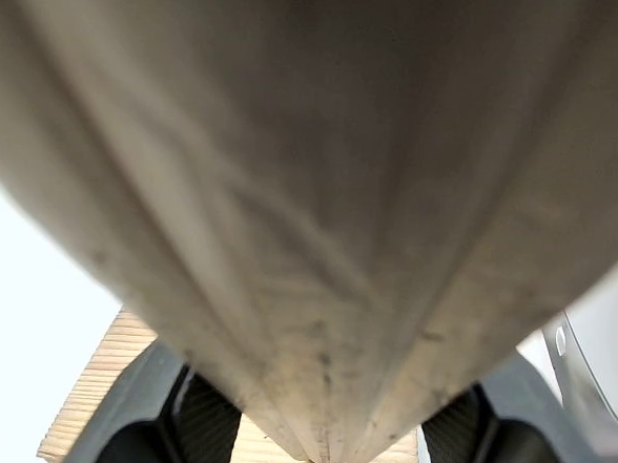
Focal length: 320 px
i need the depth for the spot at pixel column 439, row 164
In mm, please. No need to be exact. Digits only.
=> 33
depth from camera for the spot at pixel column 170, row 72
In mm, please. No need to be exact. Digits only.
=> 32
What distance separates the spot at pixel column 358, row 436 from the camera? In mm, please. No need to be exact. Digits only.
=> 70
Estimate how far from the lens the spot at pixel column 574, row 145 is. In mm, please. No need to be exact. Digits only.
=> 31
how far away is the spot at pixel column 559, row 290 from the spot at pixel column 574, row 145
In mm, please. No need to be exact. Digits only.
=> 20
How much distance separates the camera from the spot at pixel column 178, row 336? In mm, please. No need to be exact. Digits only.
=> 55
Tell me the distance between the camera and the spot at pixel column 559, row 290. In mm, please. No need to be exact. Digits only.
=> 40
Estimate how far from the lens the spot at pixel column 260, row 317 is. In mm, please. No need to be exact. Digits only.
=> 49
